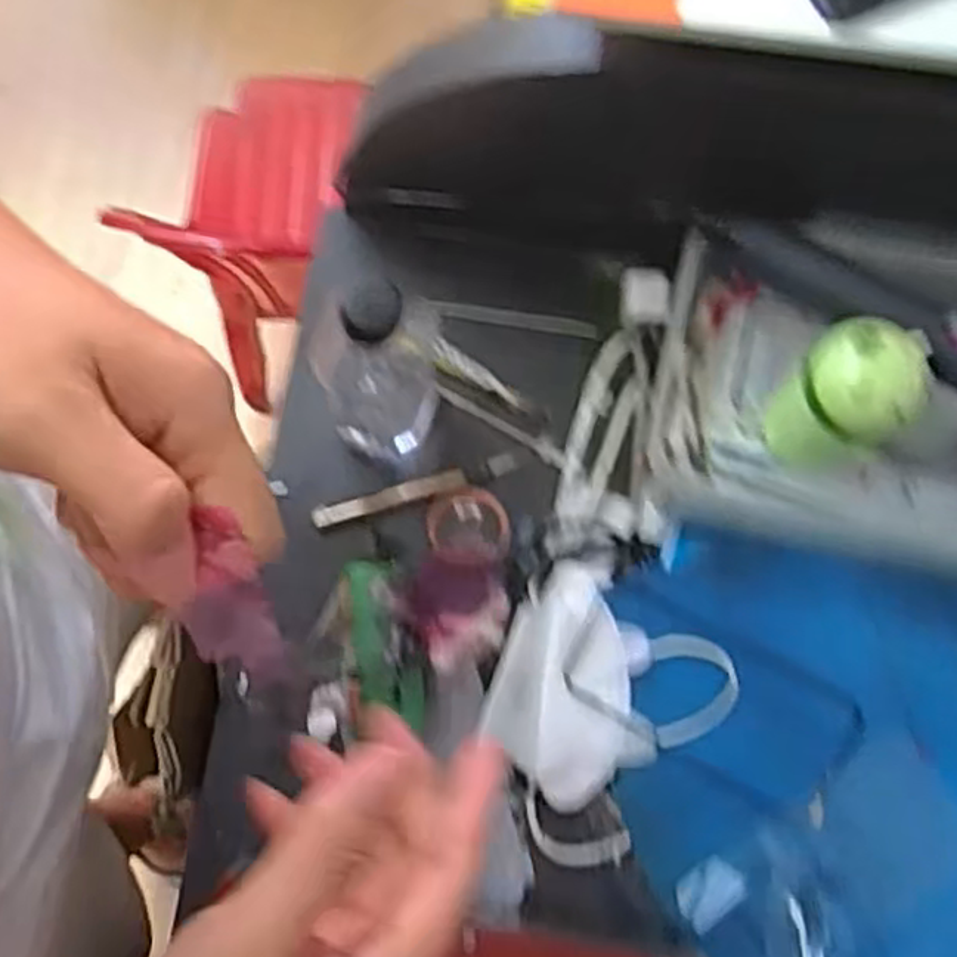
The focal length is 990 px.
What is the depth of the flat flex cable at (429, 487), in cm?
61.6
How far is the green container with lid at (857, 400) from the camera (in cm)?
49.0
